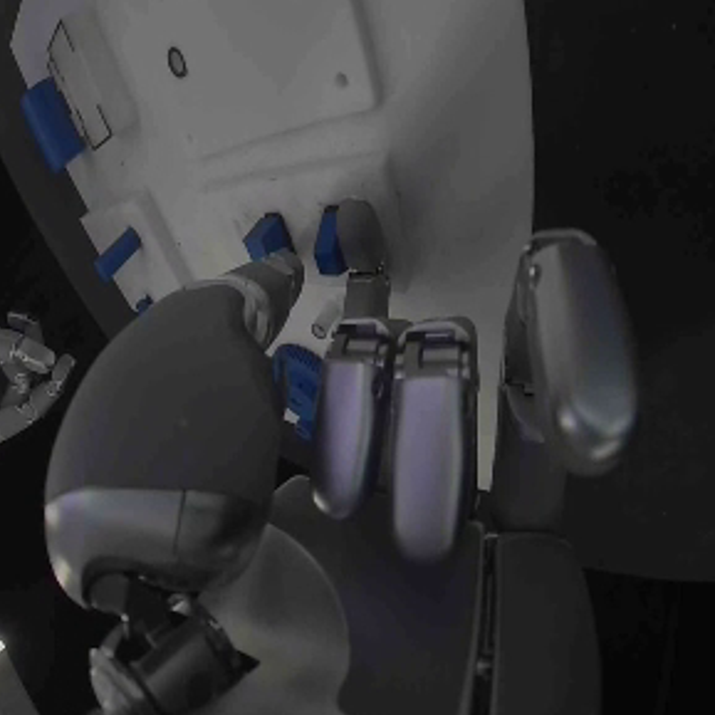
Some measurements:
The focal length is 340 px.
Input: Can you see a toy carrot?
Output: no
